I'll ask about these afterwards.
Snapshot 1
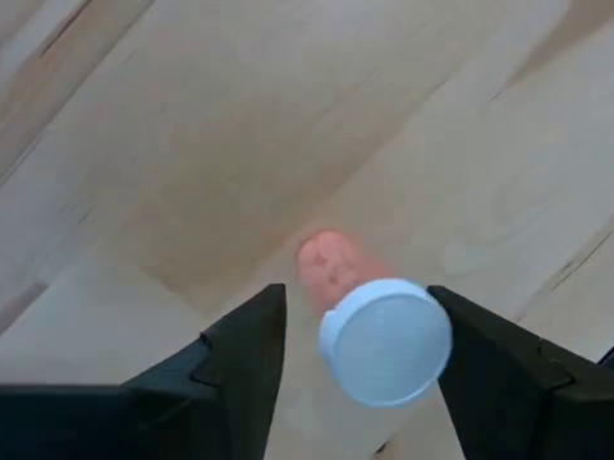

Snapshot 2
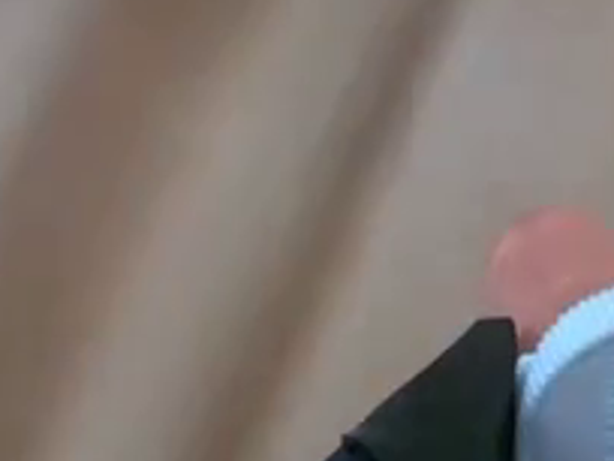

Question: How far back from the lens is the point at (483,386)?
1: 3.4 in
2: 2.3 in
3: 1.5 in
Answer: 1

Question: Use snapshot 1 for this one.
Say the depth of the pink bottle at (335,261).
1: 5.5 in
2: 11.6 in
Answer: 1

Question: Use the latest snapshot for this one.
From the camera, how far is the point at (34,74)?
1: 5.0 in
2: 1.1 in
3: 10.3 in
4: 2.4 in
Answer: 3

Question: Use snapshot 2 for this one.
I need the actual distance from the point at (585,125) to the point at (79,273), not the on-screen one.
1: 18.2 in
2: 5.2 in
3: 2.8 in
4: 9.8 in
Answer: 2

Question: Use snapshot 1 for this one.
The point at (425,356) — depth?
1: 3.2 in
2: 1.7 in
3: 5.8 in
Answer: 1

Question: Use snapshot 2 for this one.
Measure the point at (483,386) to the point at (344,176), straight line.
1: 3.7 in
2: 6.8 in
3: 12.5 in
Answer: 2

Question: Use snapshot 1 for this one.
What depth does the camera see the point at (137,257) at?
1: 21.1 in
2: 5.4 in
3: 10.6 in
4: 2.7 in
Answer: 2

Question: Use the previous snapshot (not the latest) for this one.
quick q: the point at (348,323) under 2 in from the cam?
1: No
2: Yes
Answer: 1

